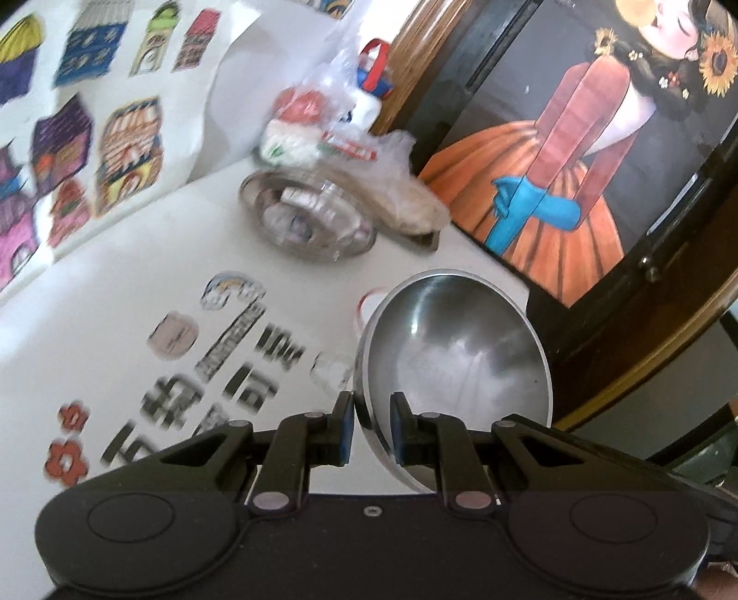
depth of the white table located at 116,285 Answer: 224 mm.
pixel 508,86 vs the plastic bag located at 364,138, which is further away Answer: Pixel 508,86.
How far from the camera would you say pixel 446,192 is? Answer: 849 mm.
In this picture, how far from the camera is pixel 655,211? Answer: 687 mm.
Which object has the greater depth, pixel 597,429 or pixel 166,115? Answer: Pixel 597,429.
How far into the scene is pixel 468,170, counting from the camera? Answer: 795 mm.
How far off is pixel 449,120 from whoever took this picture? Answer: 726 mm.
